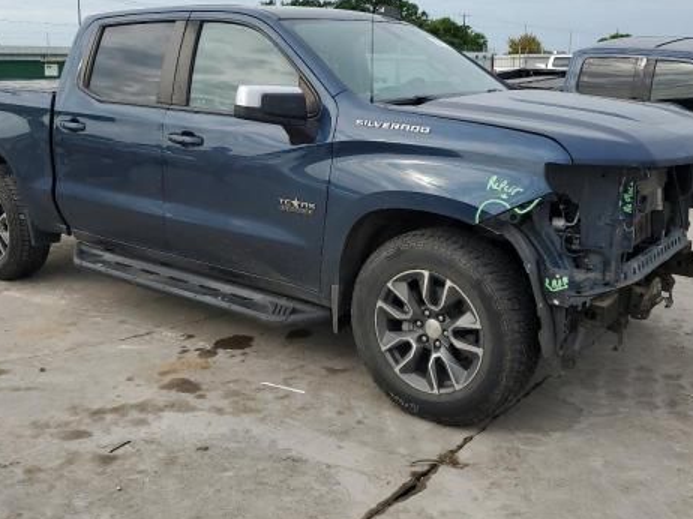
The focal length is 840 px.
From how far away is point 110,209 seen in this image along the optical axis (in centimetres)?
492

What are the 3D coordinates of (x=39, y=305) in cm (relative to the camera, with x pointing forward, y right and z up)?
(545, -201, -30)

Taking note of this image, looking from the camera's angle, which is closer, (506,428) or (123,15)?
(506,428)

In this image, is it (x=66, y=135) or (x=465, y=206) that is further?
(x=66, y=135)

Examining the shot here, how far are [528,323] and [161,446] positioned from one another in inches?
64.0

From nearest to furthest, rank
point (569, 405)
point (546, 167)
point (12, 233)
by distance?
point (546, 167)
point (569, 405)
point (12, 233)

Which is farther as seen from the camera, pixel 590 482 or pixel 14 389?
pixel 14 389

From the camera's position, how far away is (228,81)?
4359 mm

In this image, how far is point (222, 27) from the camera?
14.6 ft

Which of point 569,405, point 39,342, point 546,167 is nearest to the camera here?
point 546,167

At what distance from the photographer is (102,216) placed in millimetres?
4991

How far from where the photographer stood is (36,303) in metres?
5.48

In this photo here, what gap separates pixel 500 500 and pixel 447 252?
1003mm

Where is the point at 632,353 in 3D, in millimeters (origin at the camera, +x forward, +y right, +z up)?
(4670, 1574, -515)

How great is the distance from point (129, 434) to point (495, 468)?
1.56m

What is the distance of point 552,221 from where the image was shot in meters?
3.42

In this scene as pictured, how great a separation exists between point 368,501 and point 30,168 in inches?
134

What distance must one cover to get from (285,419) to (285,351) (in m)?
0.87

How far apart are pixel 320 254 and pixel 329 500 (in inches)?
48.7

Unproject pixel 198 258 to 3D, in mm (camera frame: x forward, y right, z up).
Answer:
(4597, -815, 5)

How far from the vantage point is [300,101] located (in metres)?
3.78

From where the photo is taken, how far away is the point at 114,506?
3.09 meters

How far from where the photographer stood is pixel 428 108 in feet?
12.5
